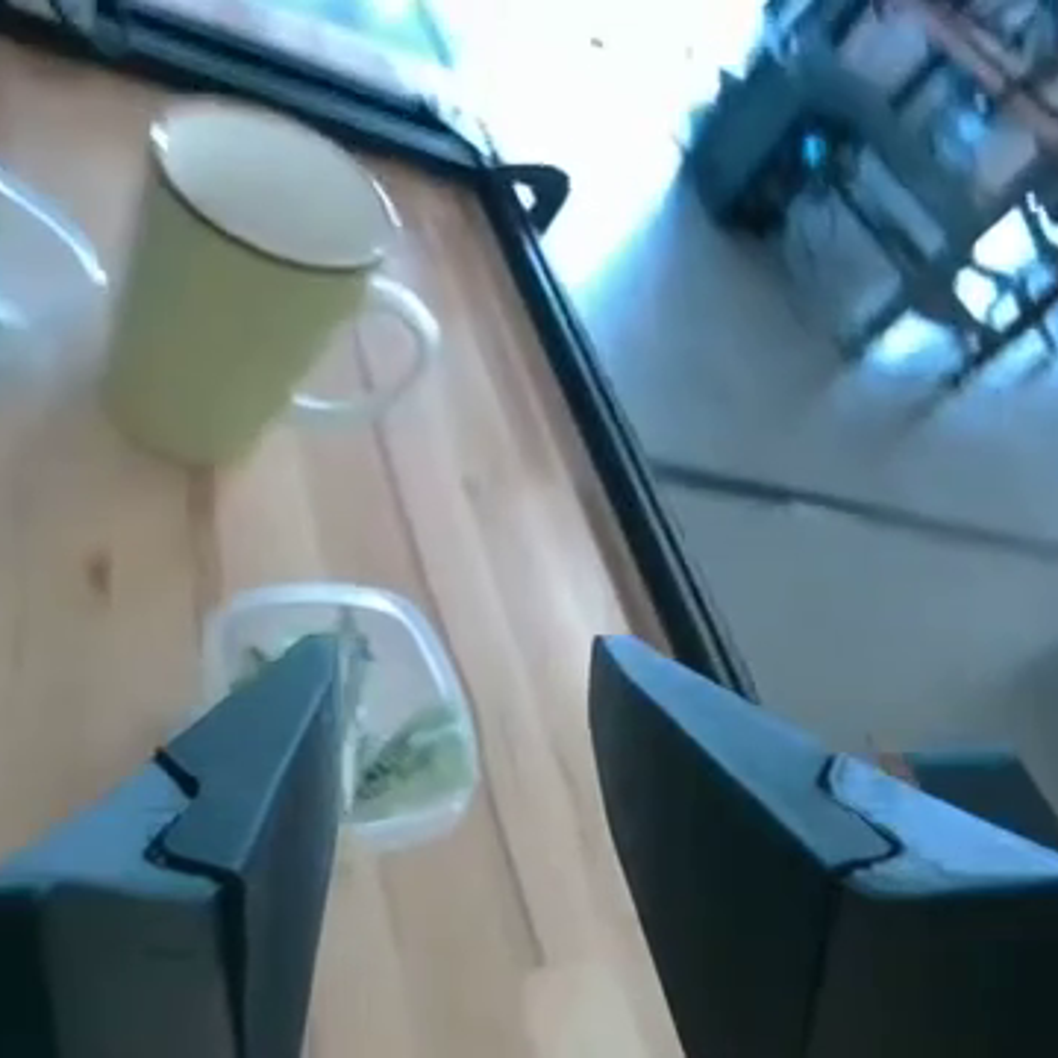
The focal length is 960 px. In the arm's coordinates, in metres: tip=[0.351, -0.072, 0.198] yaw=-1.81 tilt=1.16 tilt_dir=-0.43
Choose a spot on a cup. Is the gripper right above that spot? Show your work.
Cup: pixel (268, 218)
Spot straight below the gripper: below the picture
Error right in the picture ≈ -0.020 m
Error up in the picture ≈ 0.251 m
Picture right, in the arm's axes = (cos(yaw), sin(yaw)) = (cos(-1.81), sin(-1.81)) = (-0.237, -0.972)
Picture up, in the arm's axes = (-sin(yaw), cos(yaw)) = (0.972, -0.237)
Move = error right × picture right + error up × picture up = -0.020 × (-0.237, -0.972) + 0.251 × (0.972, -0.237) = (0.249, -0.040) m
New position = tip + move = (0.351, -0.072) + (0.249, -0.040) = (0.600, -0.112) m
Distance to move = √(0.249² + (-0.040)²) = 0.252 m
Lined up (within 0.02 m)? 0.252 ≥ 0.02, so no
